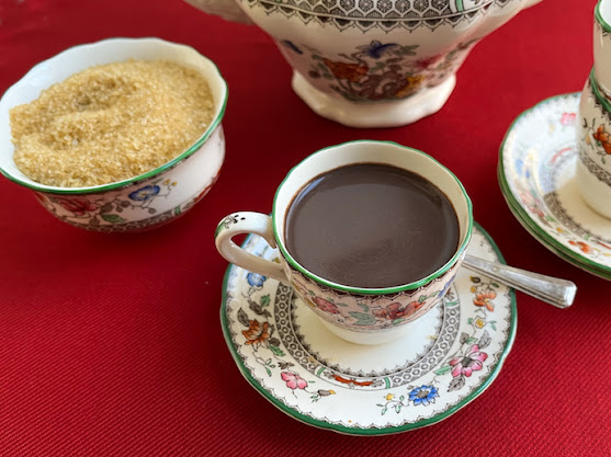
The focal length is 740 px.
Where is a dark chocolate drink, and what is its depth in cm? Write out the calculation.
Location: (371, 227)
Edges: (285, 225), (456, 229)
Size in pixels = √((456 - 285)² + (229 - 225)²) = 171 px
Physical size ≈ 7.5 cm
Distance = focal length × physical size / size in pixels = 740 × 7.5 / 171 = 32.5 cm
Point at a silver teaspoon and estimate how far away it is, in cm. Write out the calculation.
Location: (525, 282)
Edges: (463, 260), (574, 298)
Size in pixels = √((574 - 463)² + (298 - 260)²) = 117 px
Physical size ≈ 5.4 cm
Distance = focal length × physical size / size in pixels = 740 × 5.4 / 117 = 34.2 cm
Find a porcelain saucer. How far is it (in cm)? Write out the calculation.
Location: (370, 369)
Edges: (232, 352), (508, 352)
Size in pixels = 508 - 232 = 276 px
Physical size ≈ 12.3 cm
Distance = focal length × physical size / size in pixels = 740 × 12.3 / 276 = 33.0 cm
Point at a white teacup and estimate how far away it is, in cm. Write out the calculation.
Location: (344, 298)
Edges: (215, 239), (461, 254)
Size in pixels = √((461 - 215)² + (254 - 239)²) = 246 px
Physical size ≈ 10.3 cm
Distance = focal length × physical size / size in pixels = 740 × 10.3 / 246 = 31.0 cm
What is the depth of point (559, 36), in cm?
51.6
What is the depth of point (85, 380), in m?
0.344
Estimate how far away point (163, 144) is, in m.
0.376
